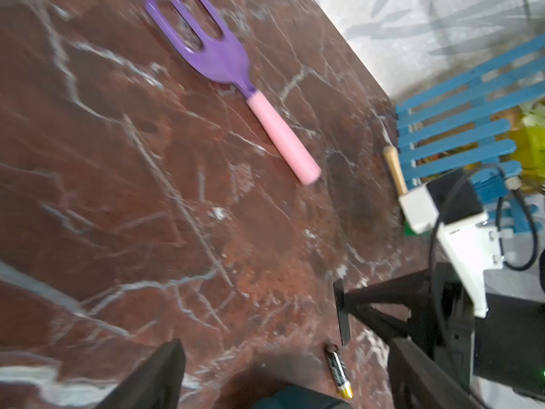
the spot at pixel (x=21, y=215) camera range (cm): 14
the spot at pixel (x=202, y=266) → the spot at pixel (x=381, y=391) length (cm): 29
larger camera distance the spot at pixel (x=237, y=305) or the spot at pixel (x=381, y=391): spot at pixel (x=381, y=391)
the spot at pixel (x=396, y=283) camera depth (cm): 21
Euclidean distance the spot at pixel (x=21, y=215) to the spot at pixel (x=237, y=305) (cm): 14
